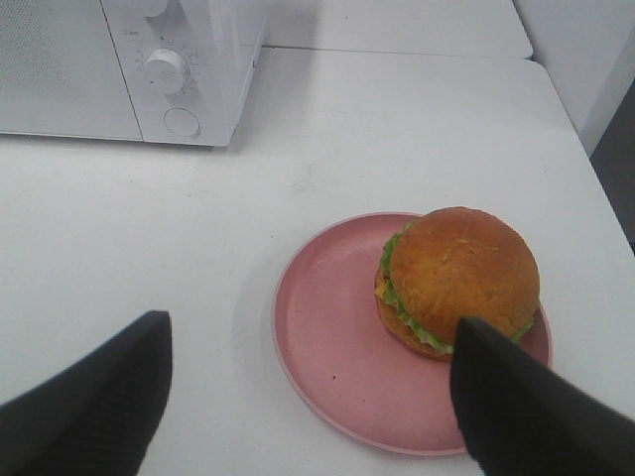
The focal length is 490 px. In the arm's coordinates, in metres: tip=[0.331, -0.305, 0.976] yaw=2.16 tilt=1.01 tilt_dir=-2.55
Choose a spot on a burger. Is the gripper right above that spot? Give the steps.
Burger: pixel (461, 273)
Where the gripper would land: below the picture
Error right in the picture ~ 0.091 m
Error up in the picture ~ 0.110 m
Picture right, in the arm's axes = (cos(yaw), sin(yaw)) = (cos(2.16), sin(2.16)) = (-0.556, 0.831)
Picture up, in the arm's axes = (-sin(yaw), cos(yaw)) = (-0.831, -0.556)
Move = error right * picture right + error up * picture up = 0.091 * (-0.556, 0.831) + 0.110 * (-0.831, -0.556) = (-0.142, 0.014) m
Target = tip + move = (0.331, -0.305) + (-0.142, 0.014) = (0.189, -0.291) m
Length of the move = sqrt((-0.142)**2 + 0.014**2) = 0.143 m
Lined up (within 0.02 m)? 0.143 >= 0.02, so no
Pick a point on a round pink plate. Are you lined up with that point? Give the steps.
Round pink plate: pixel (317, 347)
Where the gripper would land: below the picture
Error right in the picture ~ 0.005 m
Error up in the picture ~ 0.104 m
Picture right, in the arm's axes = (cos(yaw), sin(yaw)) = (cos(2.16), sin(2.16)) = (-0.556, 0.831)
Picture up, in the arm's axes = (-sin(yaw), cos(yaw)) = (-0.831, -0.556)
Move = error right * picture right + error up * picture up = 0.005 * (-0.556, 0.831) + 0.104 * (-0.831, -0.556) = (-0.089, -0.054) m
Target = tip + move = (0.331, -0.305) + (-0.089, -0.054) = (0.242, -0.359) m
Length of the move = sqrt((-0.089)**2 + (-0.054)**2) = 0.104 m
Lined up (within 0.02 m)? 0.104 >= 0.02, so no
